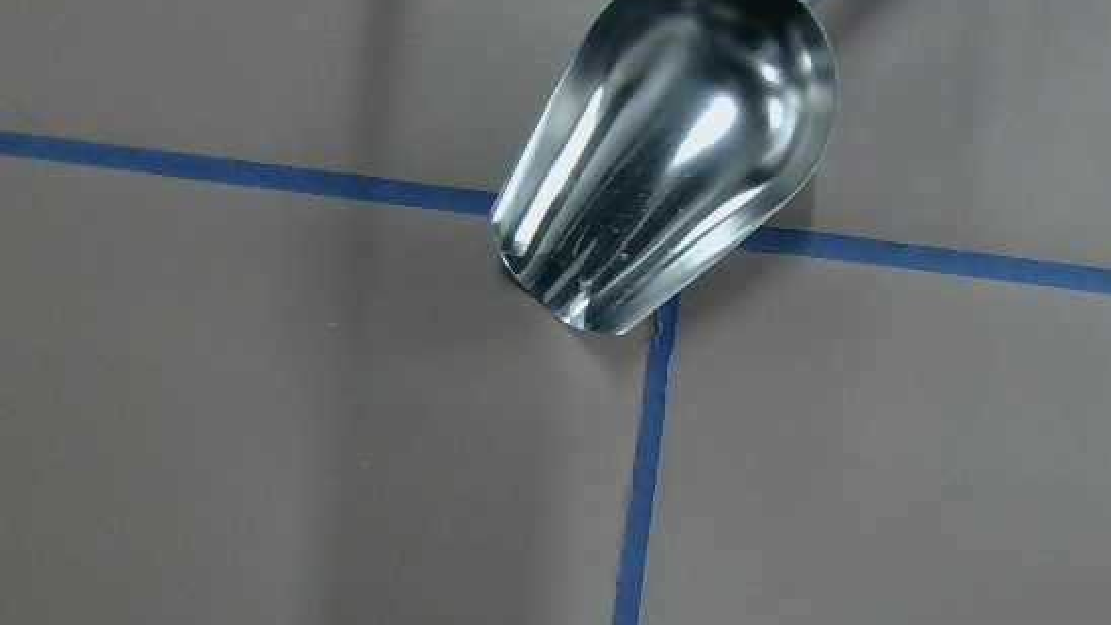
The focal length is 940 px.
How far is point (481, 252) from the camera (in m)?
0.378
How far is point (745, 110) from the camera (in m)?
0.350
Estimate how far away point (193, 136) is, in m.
0.381
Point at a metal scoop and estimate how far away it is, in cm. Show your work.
Location: (686, 120)
Edges: (607, 10), (830, 130)
Span in pixels = √((830 − 607)² + (130 − 10)²) = 253 px
Physical span ≈ 9.2 cm
Depth = focal length × physical span ÷ span in pixels = 940 × 9.2 ÷ 253 = 34.2 cm
